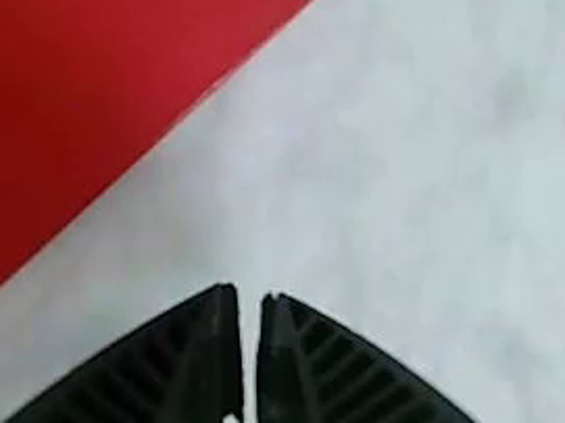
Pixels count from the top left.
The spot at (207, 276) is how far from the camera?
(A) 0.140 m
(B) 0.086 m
(A)
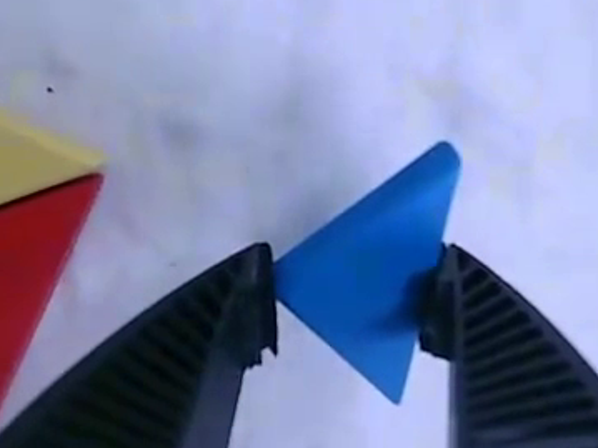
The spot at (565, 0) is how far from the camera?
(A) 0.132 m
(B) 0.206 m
(A)
